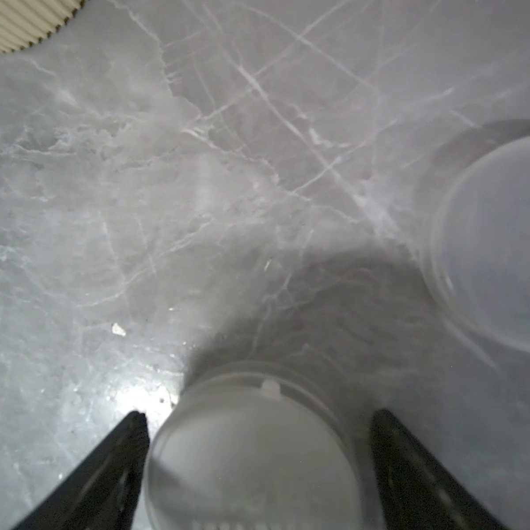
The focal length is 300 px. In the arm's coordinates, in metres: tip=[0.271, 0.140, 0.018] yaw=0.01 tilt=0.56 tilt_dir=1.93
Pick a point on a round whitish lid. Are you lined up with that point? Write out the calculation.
Round whitish lid: pixel (253, 458)
Spot straight below the gripper: (252, 427)
Error right in the picture ≈ 0.004 m
Error up in the picture ≈ 0.003 m
Picture right, in the arm's axes = (cos(yaw), sin(yaw)) = (cos(0.01), sin(0.01)) = (1.000, 0.010)
Picture up, in the arm's axes = (-sin(yaw), cos(yaw)) = (-0.010, 1.000)
Move = error right * picture right + error up * picture up = 0.004 * (1.000, 0.010) + 0.003 * (-0.010, 1.000) = (0.004, 0.003) m
New position = tip + move = (0.271, 0.140) + (0.004, 0.003) = (0.275, 0.143) m
Length of the move = sqrt(0.004^2 + 0.003^2) = 0.005 m
Lined up (within 0.02 m)? 0.005 < 0.02, so yes
